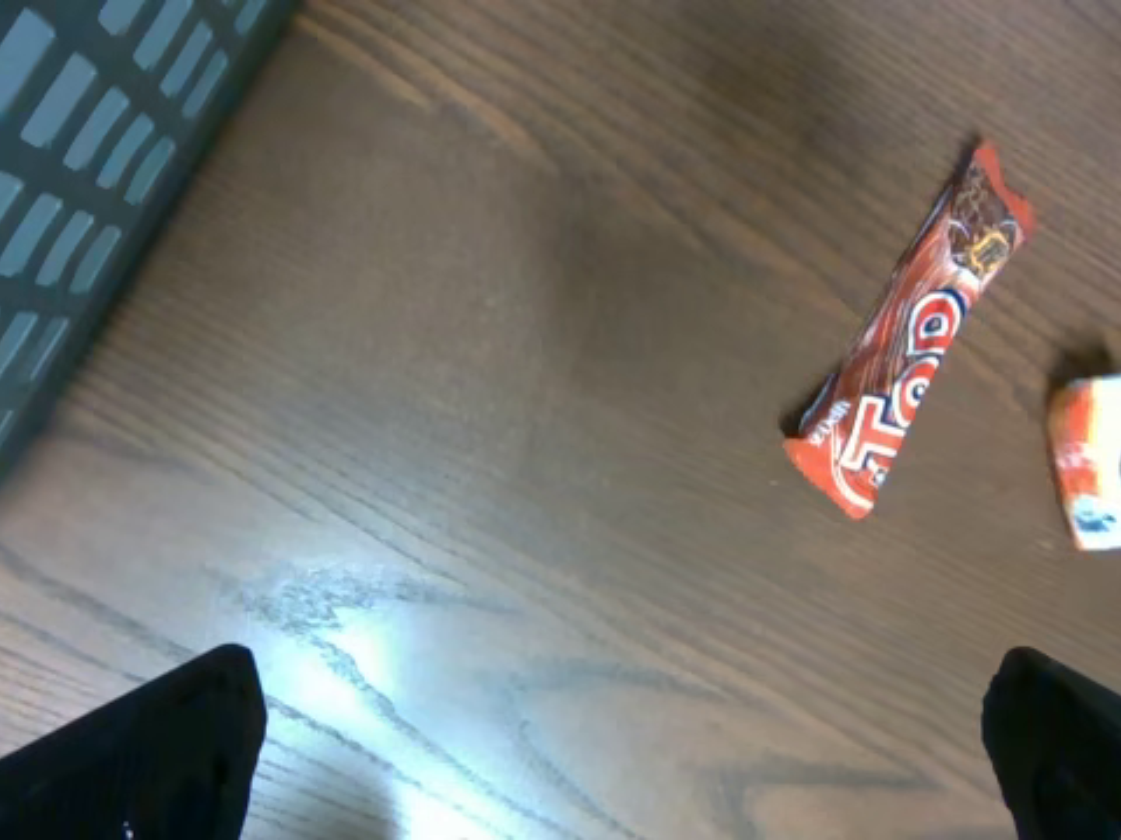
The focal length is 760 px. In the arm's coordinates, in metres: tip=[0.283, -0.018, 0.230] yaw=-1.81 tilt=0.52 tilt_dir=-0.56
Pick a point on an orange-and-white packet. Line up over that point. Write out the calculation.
Orange-and-white packet: at (841, 446)
Where the gripper would land: (522, 516)
Error right in the image ≈ 0.136 m
Error up in the image ≈ 0.031 m
Image right, in the arm's axes = (cos(yaw), sin(yaw)) = (cos(-1.81), sin(-1.81)) = (-0.237, -0.972)
Image up, in the arm's axes = (-sin(yaw), cos(yaw)) = (0.972, -0.237)
Move = error right × image right + error up × image up = 0.136 × (-0.237, -0.972) + 0.031 × (0.972, -0.237) = (-0.002, -0.140) m
Goal = tip + move = (0.283, -0.018) + (-0.002, -0.140) = (0.281, -0.158) m
Length of the move = √((-0.002)² + (-0.140)²) = 0.140 m
Lined up to begin with (within 0.02 m)? 0.140 ≥ 0.02, so no
